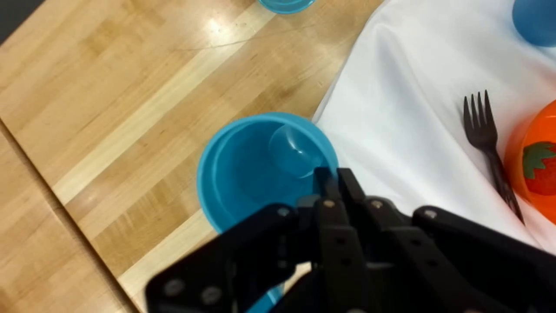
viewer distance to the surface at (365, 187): 31.2 centimetres
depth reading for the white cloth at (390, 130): 31.0 centimetres
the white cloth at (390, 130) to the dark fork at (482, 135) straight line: 8.3 centimetres
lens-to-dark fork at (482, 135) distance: 29.8 centimetres
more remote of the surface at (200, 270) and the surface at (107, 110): the surface at (107, 110)
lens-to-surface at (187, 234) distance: 34.3 centimetres
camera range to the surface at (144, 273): 35.0 centimetres
